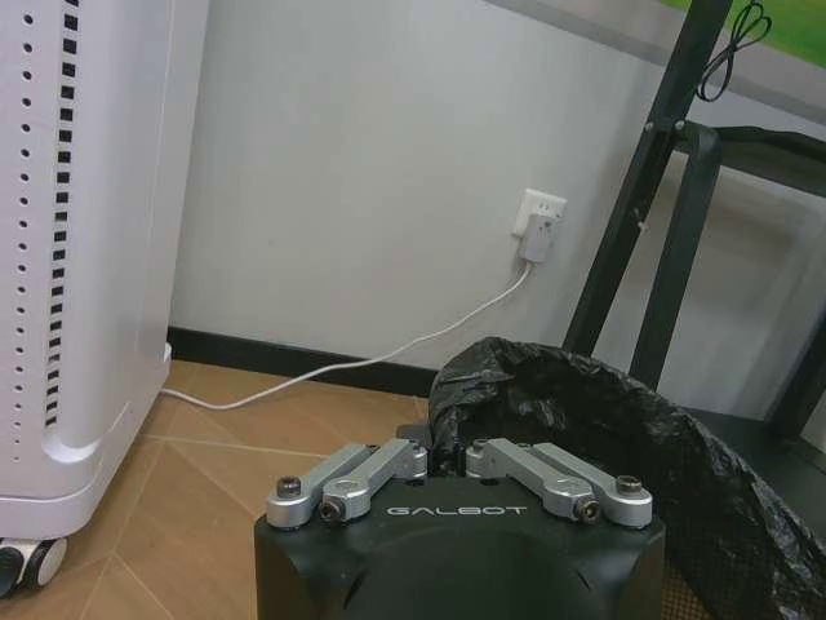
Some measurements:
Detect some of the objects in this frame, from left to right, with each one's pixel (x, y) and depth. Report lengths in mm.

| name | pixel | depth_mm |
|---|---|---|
| white wheeled appliance | [97, 97] | 338 |
| white wall outlet | [533, 202] | 903 |
| white power plug | [538, 217] | 897 |
| black cable | [751, 25] | 752 |
| black metal stand | [791, 159] | 695 |

